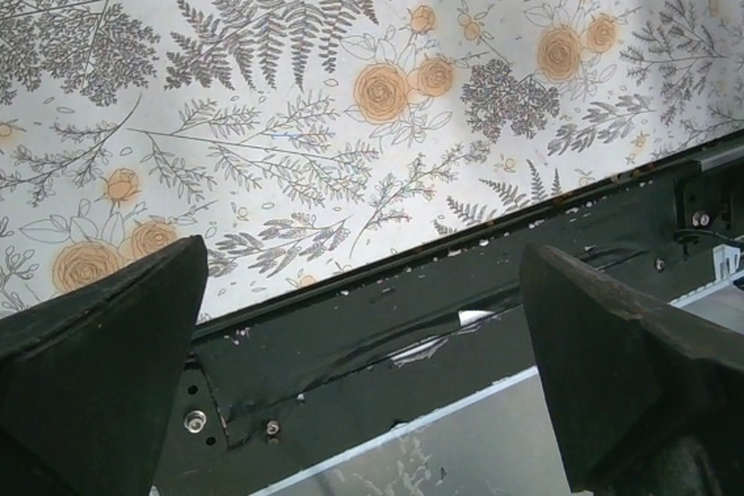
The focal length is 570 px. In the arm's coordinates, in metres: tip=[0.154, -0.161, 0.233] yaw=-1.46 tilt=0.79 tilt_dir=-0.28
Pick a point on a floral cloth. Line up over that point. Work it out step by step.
Floral cloth: at (261, 63)
Spot straight below the gripper: (237, 166)
Gap right in the picture ~ 0.017 m
Gap up in the picture ~ 0.064 m
Picture right, in the arm's axes = (cos(yaw), sin(yaw)) = (cos(-1.46), sin(-1.46)) = (0.111, -0.994)
Picture up, in the arm's axes = (-sin(yaw), cos(yaw)) = (0.994, 0.111)
Move = gap right * picture right + gap up * picture up = 0.017 * (0.111, -0.994) + 0.064 * (0.994, 0.111) = (0.066, -0.010) m
Target = tip + move = (0.154, -0.161) + (0.066, -0.010) = (0.220, -0.171) m
Distance to move = sqrt(0.066**2 + (-0.010)**2) = 0.067 m
Lined up to begin with (within 0.02 m)? 0.067 >= 0.02, so no
